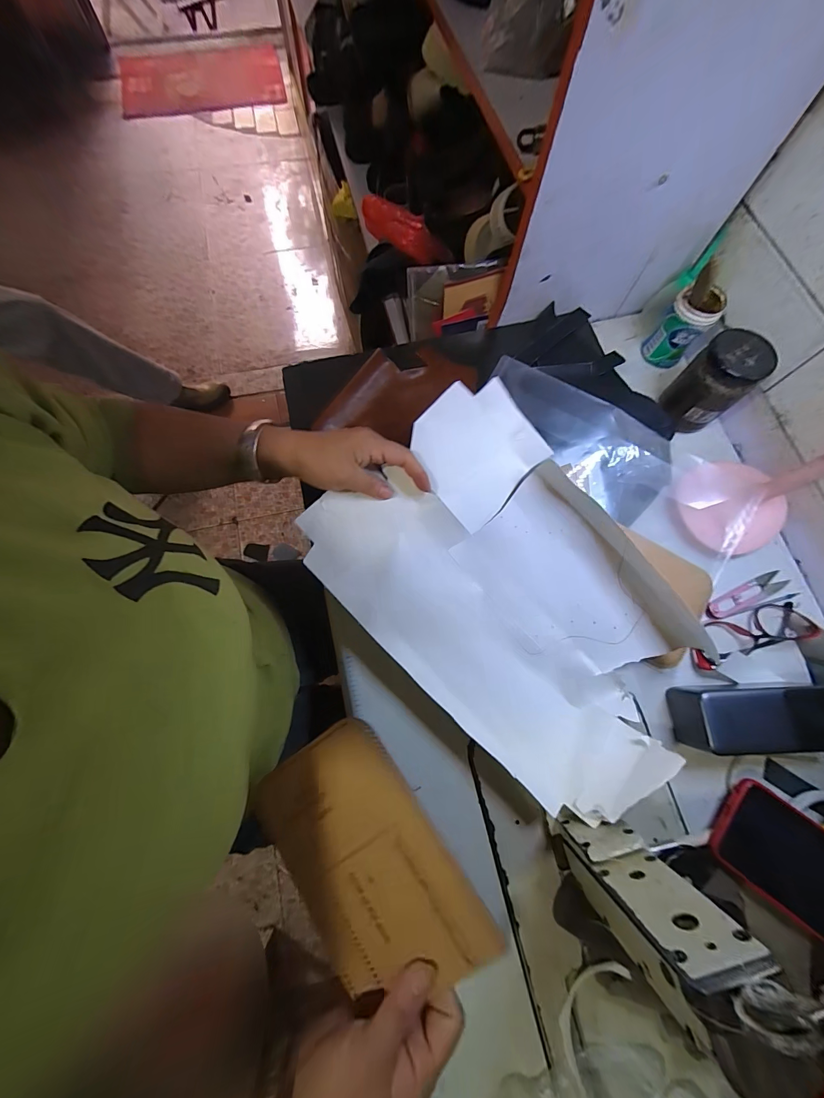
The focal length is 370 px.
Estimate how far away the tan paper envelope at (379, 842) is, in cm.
26.2
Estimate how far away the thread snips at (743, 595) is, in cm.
40.4
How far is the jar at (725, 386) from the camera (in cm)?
41.9
